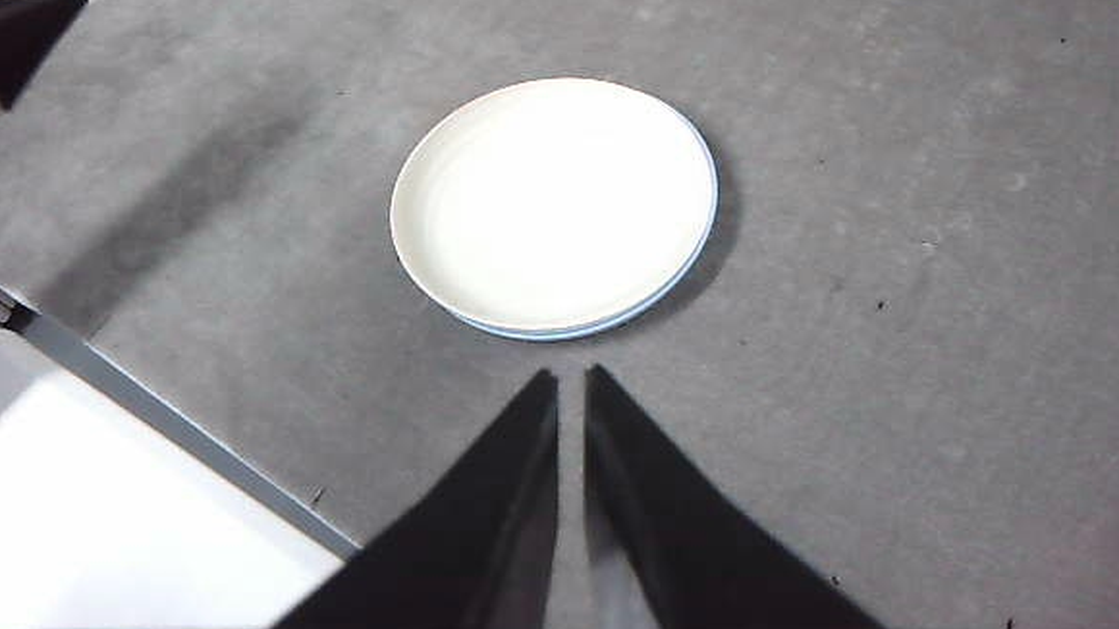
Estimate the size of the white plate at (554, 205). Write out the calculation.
Actual size ≈ 20.9 cm
Edge pixels: (390, 209), (714, 209)
Size in pixels = 714 - 390 = 324 px
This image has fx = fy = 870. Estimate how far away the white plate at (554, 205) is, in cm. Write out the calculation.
Distance = focal length · actual size / size in pixels = 870 · 20.9 / 324 = 56.1 cm
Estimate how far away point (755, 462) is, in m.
0.447
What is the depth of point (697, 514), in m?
0.083
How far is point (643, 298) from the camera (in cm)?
49.6
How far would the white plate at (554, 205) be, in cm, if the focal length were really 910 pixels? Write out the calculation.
Distance = focal length · actual size / size in pixels = 910 · 20.9 / 324 = 58.7 cm
